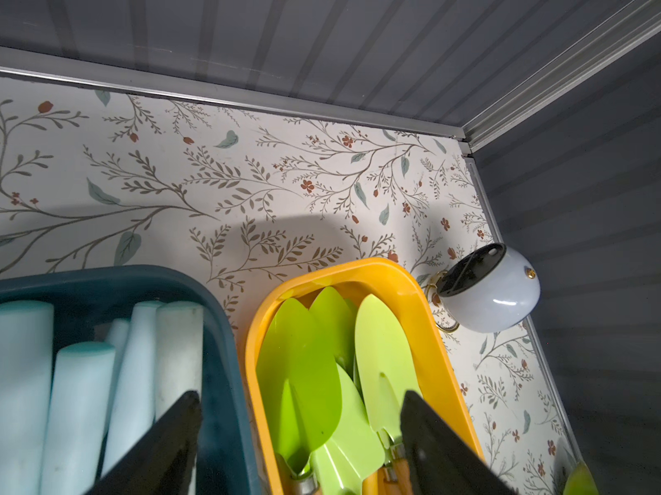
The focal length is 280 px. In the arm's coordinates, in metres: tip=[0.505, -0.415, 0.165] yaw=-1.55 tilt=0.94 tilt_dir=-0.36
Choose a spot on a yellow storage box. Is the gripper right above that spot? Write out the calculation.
Yellow storage box: pixel (409, 279)
Spot straight below the gripper: (239, 388)
Offset right in the image ≈ 0.140 m
Offset up in the image ≈ 0.074 m
Image right, in the arm's axes = (cos(yaw), sin(yaw)) = (cos(-1.55), sin(-1.55)) = (0.021, -1.000)
Image up, in the arm's axes = (-sin(yaw), cos(yaw)) = (1.000, 0.021)
Move = offset right * image right + offset up * image up = 0.140 * (0.021, -1.000) + 0.074 * (1.000, 0.021) = (0.077, -0.138) m
New position = tip + move = (0.505, -0.415) + (0.077, -0.138) = (0.582, -0.553) m
Length of the move = sqrt(0.077^2 + (-0.138)^2) = 0.158 m
Lined up (within 0.02 m)? 0.158 >= 0.02, so no
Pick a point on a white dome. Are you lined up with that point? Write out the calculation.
White dome: pixel (498, 296)
Spot straight below the gripper: (239, 388)
Offset right in the image ≈ 0.228 m
Offset up in the image ≈ 0.064 m
Image right, in the arm's axes = (cos(yaw), sin(yaw)) = (cos(-1.55), sin(-1.55)) = (0.021, -1.000)
Image up, in the arm's axes = (-sin(yaw), cos(yaw)) = (1.000, 0.021)
Move = offset right * image right + offset up * image up = 0.228 * (0.021, -1.000) + 0.064 * (1.000, 0.021) = (0.069, -0.227) m
New position = tip + move = (0.505, -0.415) + (0.069, -0.227) = (0.574, -0.642) m
Length of the move = sqrt(0.069^2 + (-0.227)^2) = 0.237 m
Lined up (within 0.02 m)? 0.237 >= 0.02, so no
